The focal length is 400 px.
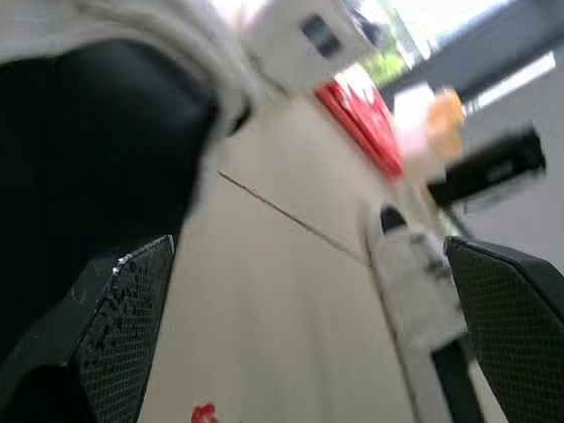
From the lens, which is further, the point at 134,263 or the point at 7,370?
the point at 134,263

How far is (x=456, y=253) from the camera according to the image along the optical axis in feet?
0.33

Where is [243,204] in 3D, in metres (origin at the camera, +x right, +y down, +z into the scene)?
(-0.021, -0.003, 0.216)

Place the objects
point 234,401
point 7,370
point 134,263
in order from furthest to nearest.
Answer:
point 234,401, point 134,263, point 7,370

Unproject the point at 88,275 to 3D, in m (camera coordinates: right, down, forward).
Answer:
(-0.033, 0.011, 0.068)

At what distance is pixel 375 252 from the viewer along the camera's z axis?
0.30 m

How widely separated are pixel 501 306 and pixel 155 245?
0.240ft

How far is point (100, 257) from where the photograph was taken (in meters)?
0.07

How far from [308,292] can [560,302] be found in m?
0.18

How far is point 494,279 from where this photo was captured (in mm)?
80

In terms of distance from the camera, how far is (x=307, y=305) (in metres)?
0.23

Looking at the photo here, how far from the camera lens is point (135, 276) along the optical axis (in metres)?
0.08

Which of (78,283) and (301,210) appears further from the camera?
(301,210)

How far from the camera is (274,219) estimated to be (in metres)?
0.24

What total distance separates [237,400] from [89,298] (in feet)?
0.35

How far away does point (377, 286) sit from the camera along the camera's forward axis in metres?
0.32

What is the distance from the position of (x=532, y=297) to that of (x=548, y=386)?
0.01 m

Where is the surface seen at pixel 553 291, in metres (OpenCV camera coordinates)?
(0.045, 0.013, 0.066)

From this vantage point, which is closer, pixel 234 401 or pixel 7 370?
pixel 7 370

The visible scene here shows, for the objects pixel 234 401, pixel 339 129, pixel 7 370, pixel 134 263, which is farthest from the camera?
pixel 339 129

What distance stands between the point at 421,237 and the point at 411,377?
0.10 metres

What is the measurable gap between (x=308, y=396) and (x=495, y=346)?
128 millimetres

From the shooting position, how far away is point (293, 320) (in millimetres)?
208
